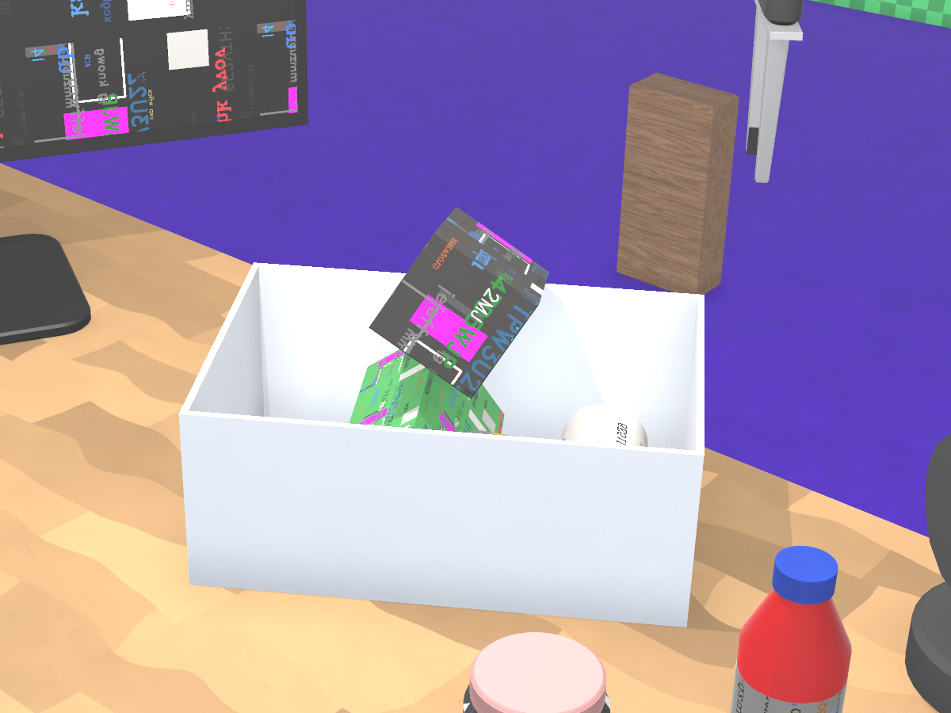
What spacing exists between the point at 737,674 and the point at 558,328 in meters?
0.367

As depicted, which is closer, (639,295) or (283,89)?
(639,295)

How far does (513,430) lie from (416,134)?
2562 millimetres

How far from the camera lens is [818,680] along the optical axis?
2.875 feet

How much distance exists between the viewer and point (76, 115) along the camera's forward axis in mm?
1386

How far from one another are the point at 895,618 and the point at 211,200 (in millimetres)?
2512

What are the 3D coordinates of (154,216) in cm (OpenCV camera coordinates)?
(-59.2, -25.8, 338.3)

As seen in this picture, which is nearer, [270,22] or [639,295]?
[639,295]

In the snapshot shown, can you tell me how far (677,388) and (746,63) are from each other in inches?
121.13

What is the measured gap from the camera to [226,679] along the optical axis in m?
1.031

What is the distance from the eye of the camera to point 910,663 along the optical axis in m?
1.039

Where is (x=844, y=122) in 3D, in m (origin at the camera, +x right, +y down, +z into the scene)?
(0.782, -0.497, 3.885)

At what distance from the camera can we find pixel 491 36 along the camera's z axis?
169.76 inches

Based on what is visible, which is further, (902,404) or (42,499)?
(902,404)

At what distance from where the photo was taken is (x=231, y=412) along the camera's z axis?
117.1 centimetres

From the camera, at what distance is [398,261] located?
324.3cm

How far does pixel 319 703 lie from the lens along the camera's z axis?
3.328ft
